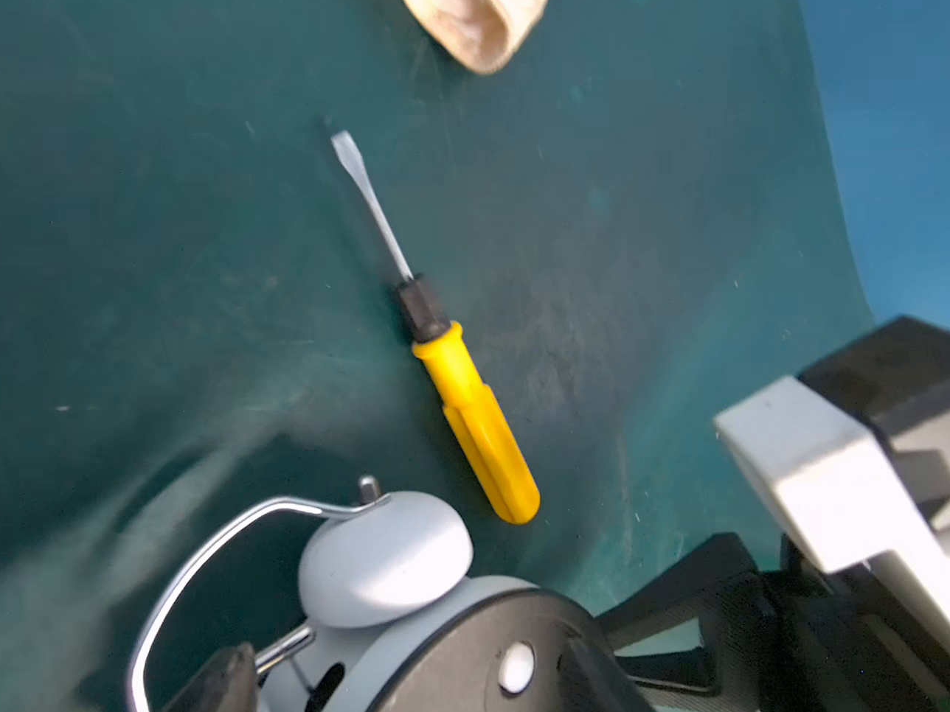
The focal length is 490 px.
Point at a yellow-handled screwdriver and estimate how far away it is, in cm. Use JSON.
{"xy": [472, 408], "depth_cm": 17.3}
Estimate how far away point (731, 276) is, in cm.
31.3
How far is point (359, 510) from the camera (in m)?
0.13
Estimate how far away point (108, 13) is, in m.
0.12
